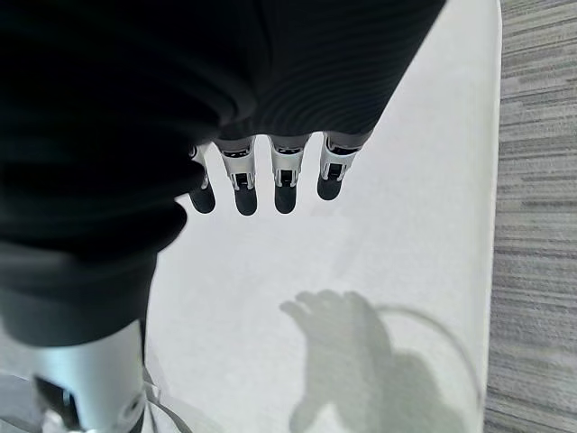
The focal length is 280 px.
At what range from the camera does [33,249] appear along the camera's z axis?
0.05 metres

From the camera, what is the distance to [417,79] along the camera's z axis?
38.0 cm

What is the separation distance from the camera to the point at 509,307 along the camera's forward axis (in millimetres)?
609

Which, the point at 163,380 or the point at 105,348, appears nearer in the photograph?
the point at 105,348

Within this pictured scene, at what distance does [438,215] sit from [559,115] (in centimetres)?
67.1

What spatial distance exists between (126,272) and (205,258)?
1.267ft

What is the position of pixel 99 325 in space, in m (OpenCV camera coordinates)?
(-0.040, 0.022, 0.066)

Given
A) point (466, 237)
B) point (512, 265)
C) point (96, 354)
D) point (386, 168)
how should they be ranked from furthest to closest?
point (512, 265), point (386, 168), point (466, 237), point (96, 354)

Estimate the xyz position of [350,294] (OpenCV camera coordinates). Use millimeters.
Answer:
(80, 68, 301)

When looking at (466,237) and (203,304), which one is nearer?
(466,237)

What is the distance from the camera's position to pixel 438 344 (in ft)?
0.81

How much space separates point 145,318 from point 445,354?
0.840ft

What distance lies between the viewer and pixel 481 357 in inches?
9.23

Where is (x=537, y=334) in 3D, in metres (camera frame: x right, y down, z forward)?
(0.528, 0.209, 0.567)

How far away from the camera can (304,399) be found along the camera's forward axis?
27.5 cm

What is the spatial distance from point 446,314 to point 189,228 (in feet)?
1.29

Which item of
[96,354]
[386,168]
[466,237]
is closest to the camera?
[96,354]

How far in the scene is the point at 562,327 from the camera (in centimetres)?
54.9

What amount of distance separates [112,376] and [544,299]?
791 millimetres

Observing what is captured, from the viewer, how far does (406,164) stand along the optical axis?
334 millimetres

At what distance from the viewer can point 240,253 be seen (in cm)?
40.7

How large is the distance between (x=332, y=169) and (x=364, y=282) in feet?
0.61

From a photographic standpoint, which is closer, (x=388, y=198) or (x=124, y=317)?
(x=124, y=317)
